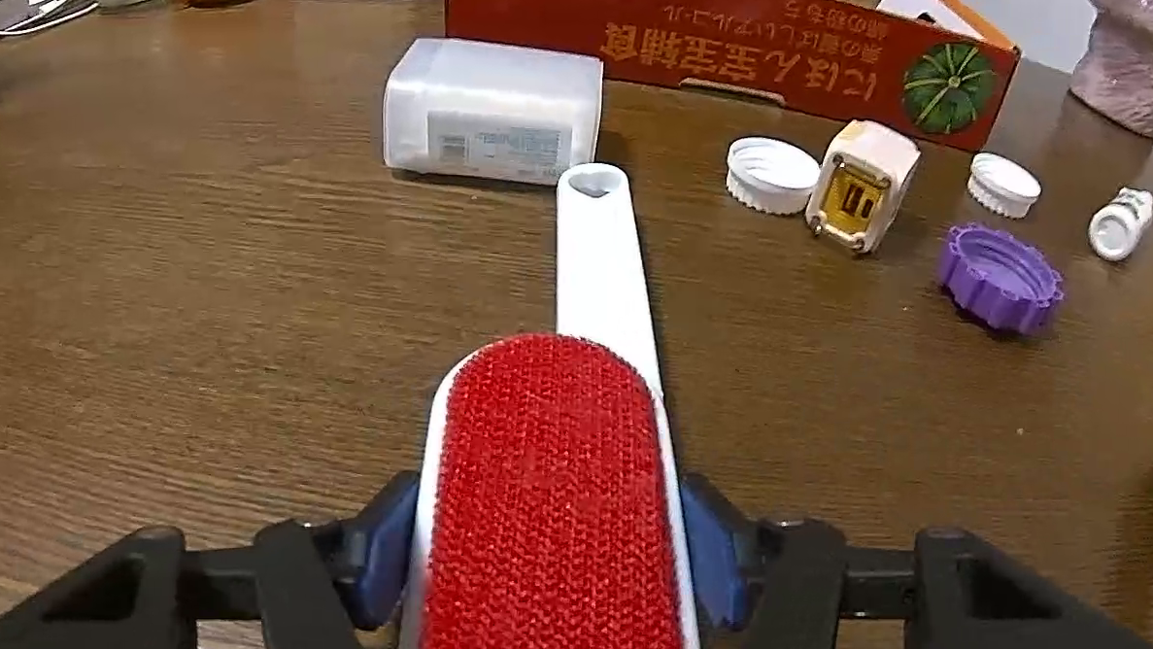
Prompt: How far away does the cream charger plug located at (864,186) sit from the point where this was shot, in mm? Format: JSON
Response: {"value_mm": 259}

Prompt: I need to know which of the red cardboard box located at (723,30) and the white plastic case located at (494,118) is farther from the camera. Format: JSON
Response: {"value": "red cardboard box"}

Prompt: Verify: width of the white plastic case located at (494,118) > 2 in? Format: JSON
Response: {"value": true}

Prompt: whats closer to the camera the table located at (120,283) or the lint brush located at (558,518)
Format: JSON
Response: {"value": "lint brush"}

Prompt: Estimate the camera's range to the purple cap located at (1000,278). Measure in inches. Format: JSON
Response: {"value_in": 10.0}

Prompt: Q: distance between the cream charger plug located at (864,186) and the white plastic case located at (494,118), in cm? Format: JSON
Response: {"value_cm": 14.2}

